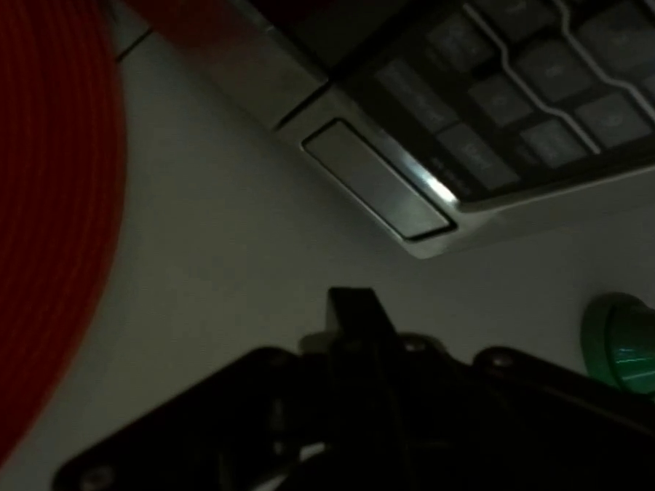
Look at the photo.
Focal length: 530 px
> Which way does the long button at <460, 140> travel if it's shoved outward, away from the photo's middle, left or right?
right
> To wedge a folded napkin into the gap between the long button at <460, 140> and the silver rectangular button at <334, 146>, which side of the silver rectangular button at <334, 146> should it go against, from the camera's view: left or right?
right
